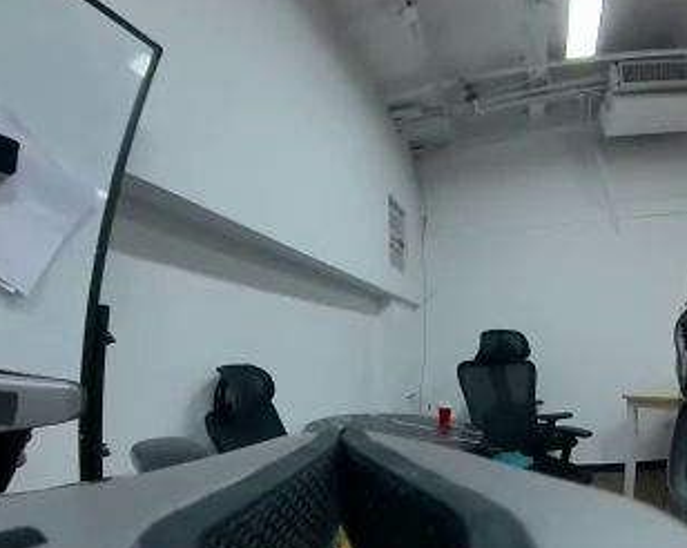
From the viewpoint of this photo, point (x=395, y=161) is 2.62 meters away.
From the viewpoint of this photo, point (x=523, y=101) is 2.40 meters away.
From the viewpoint of this photo, point (x=273, y=301) is 1.40 meters away.
From the viewpoint of this photo, point (x=554, y=348) is 2.39 meters away.
From the viewpoint of this photo, point (x=233, y=230) is 1.10 meters away.
From the viewpoint of this photo, point (x=344, y=94) is 1.85 meters away.
The camera sees point (x=253, y=188) at a depth of 1.11 meters.
The distance of point (x=523, y=101) from point (x=395, y=161) is about 1.20 meters.
